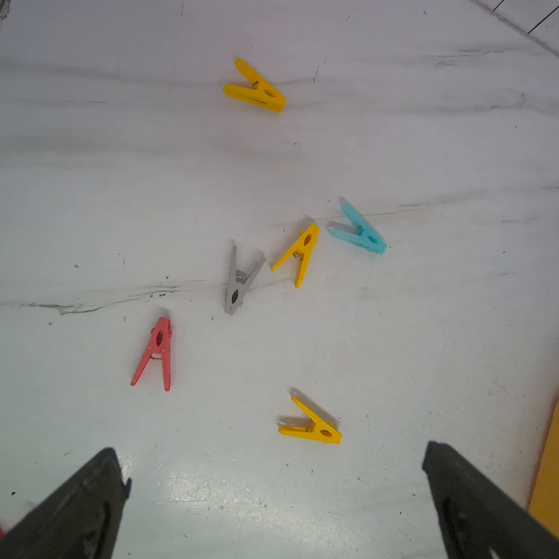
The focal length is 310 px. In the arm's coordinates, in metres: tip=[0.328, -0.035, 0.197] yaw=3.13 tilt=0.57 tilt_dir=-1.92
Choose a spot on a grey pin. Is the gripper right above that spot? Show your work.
Grey pin: pixel (240, 280)
Where the gripper would land: (218, 356)
Gap right in the image: about 0.019 m
Gap up in the image: about 0.062 m
Image right, in the arm's axes = (cos(yaw), sin(yaw)) = (cos(3.13), sin(3.13)) = (-1.000, 0.012)
Image up, in the arm's axes = (-sin(yaw), cos(yaw)) = (-0.012, -1.000)
Move = gap right * image right + gap up * image up = 0.019 * (-1.000, 0.012) + 0.062 * (-0.012, -1.000) = (-0.020, -0.062) m
Target = tip + move = (0.328, -0.035) + (-0.020, -0.062) = (0.308, -0.097) m
Distance to move = sqrt((-0.020)^2 + (-0.062)^2) = 0.065 m
Lined up (within 0.02 m)? 0.065 >= 0.02, so no
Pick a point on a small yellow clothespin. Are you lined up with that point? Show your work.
Small yellow clothespin: pixel (302, 249)
Where the gripper would land: (218, 356)
Gap right in the image: about 0.075 m
Gap up in the image: about 0.088 m
Image right, in the arm's axes = (cos(yaw), sin(yaw)) = (cos(3.13), sin(3.13)) = (-1.000, 0.012)
Image up, in the arm's axes = (-sin(yaw), cos(yaw)) = (-0.012, -1.000)
Move = gap right * image right + gap up * image up = 0.075 * (-1.000, 0.012) + 0.088 * (-0.012, -1.000) = (-0.076, -0.087) m
Target = tip + move = (0.328, -0.035) + (-0.076, -0.087) = (0.252, -0.122) m
Distance to move = sqrt((-0.076)^2 + (-0.087)^2) = 0.116 m
Lined up (within 0.02 m)? 0.116 >= 0.02, so no
